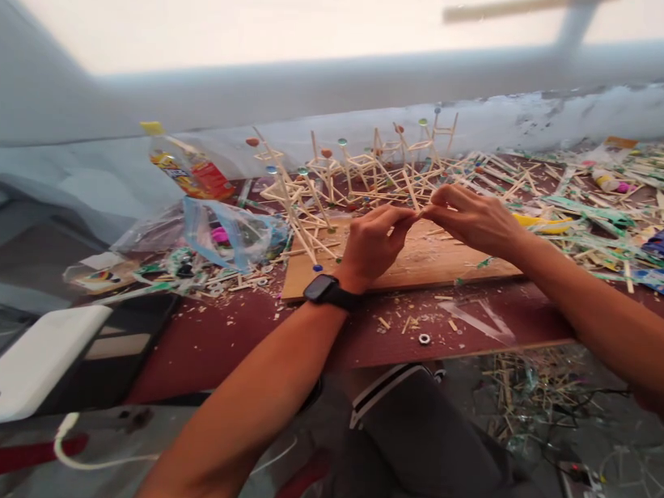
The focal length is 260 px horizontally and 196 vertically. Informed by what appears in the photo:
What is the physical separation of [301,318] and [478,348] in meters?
0.203

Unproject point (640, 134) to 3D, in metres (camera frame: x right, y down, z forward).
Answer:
(0.902, -0.452, 0.534)

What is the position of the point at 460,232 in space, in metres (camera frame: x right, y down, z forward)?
(0.146, -0.025, 0.266)

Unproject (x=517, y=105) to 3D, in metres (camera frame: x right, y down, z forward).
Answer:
(0.458, -0.478, 0.526)

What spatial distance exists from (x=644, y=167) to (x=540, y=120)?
291 mm

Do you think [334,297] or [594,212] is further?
[594,212]

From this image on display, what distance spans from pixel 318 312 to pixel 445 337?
153 millimetres

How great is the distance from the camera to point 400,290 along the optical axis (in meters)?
0.351

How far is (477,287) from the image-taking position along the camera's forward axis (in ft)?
1.067

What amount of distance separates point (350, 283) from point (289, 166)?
0.575 meters

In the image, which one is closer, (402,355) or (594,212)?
(402,355)

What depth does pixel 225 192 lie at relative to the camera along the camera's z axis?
66.6 cm

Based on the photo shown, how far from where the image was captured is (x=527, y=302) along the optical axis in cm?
28.7

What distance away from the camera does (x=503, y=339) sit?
0.265 m

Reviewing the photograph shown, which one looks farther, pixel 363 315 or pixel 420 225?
pixel 420 225

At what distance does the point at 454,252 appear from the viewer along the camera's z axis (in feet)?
1.167

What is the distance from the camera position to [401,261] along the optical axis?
1.210ft

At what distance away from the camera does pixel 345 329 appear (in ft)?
1.092

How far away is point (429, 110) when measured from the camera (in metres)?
0.554

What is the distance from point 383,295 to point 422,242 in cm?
12.7

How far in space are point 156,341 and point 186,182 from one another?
0.439 meters
